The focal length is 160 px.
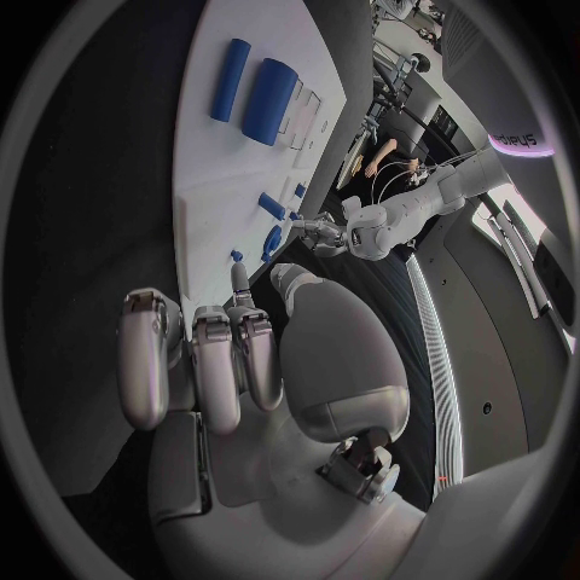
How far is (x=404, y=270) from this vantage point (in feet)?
7.954

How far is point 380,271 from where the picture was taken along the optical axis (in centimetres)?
174.4

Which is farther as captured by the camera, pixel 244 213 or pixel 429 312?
pixel 429 312

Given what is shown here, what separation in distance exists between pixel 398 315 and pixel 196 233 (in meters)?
1.786

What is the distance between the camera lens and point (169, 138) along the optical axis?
7.7 centimetres

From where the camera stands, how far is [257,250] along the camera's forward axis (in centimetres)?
34.6

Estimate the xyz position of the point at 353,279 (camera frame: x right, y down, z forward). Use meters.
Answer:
(0.575, -0.067, 1.309)

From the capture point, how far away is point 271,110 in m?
0.103

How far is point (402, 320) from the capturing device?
1421 mm

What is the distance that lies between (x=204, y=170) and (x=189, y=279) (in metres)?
0.090

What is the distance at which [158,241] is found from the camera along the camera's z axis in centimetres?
11.7

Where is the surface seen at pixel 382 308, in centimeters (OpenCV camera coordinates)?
(87.6, 13.8, 131.8)

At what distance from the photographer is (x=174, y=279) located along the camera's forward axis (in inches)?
6.38

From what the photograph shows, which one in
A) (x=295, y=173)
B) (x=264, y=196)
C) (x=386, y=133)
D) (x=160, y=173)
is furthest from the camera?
(x=386, y=133)

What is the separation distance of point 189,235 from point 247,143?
0.313ft

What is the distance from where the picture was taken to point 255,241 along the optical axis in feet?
0.951

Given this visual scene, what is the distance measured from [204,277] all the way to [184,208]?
8.6 cm

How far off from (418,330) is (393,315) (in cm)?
58.3

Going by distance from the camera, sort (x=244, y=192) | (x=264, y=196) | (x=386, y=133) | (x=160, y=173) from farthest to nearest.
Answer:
(x=386, y=133) > (x=264, y=196) > (x=244, y=192) > (x=160, y=173)

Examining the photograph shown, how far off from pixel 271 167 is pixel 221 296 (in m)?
0.199

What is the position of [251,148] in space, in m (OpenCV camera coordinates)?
(-0.037, -0.124, 0.150)

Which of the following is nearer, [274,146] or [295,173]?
[274,146]

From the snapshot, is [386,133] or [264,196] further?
[386,133]
